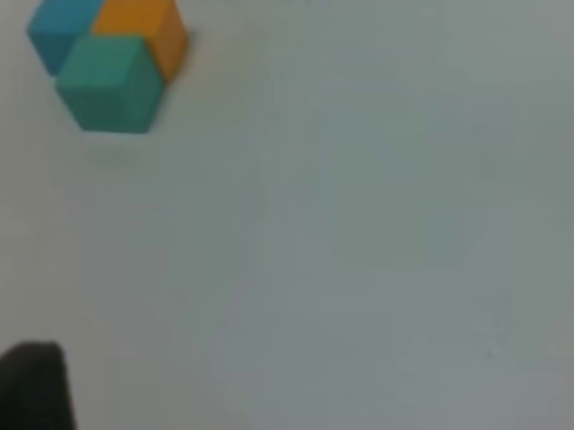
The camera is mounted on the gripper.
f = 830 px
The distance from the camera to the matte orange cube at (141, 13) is 0.483 meters.
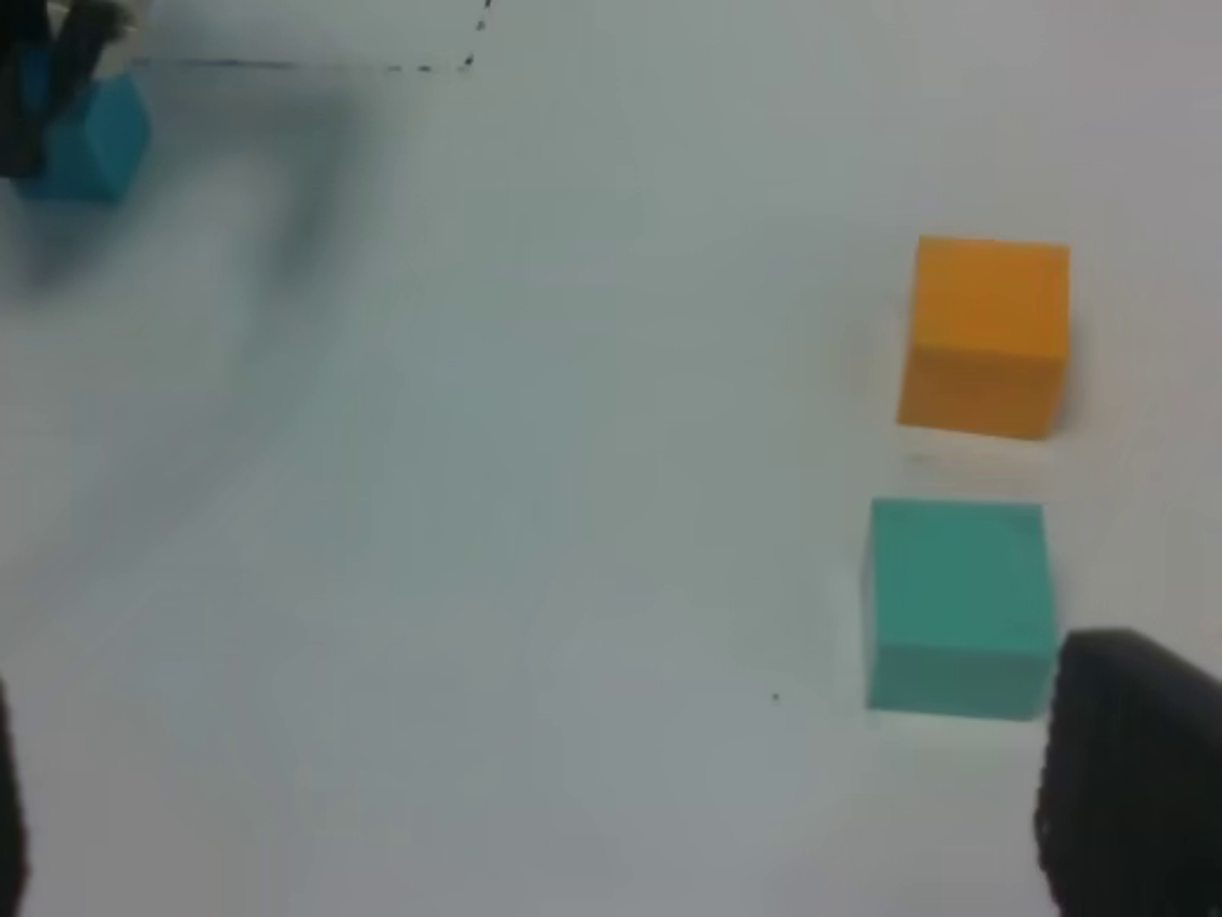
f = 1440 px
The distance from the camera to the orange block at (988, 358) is 0.388 meters.
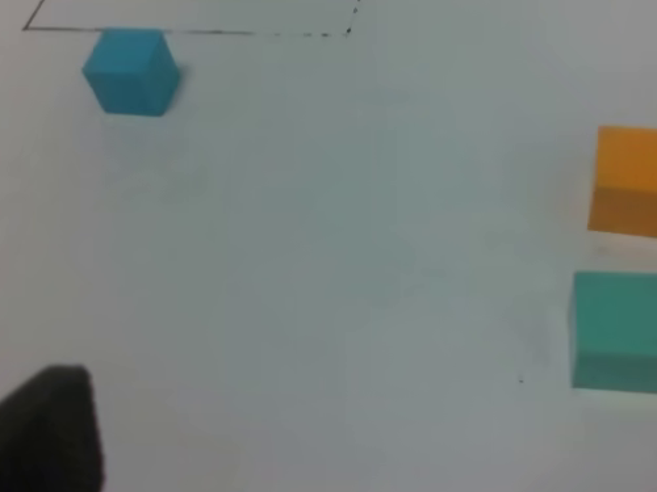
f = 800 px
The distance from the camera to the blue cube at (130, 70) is 0.482 meters.
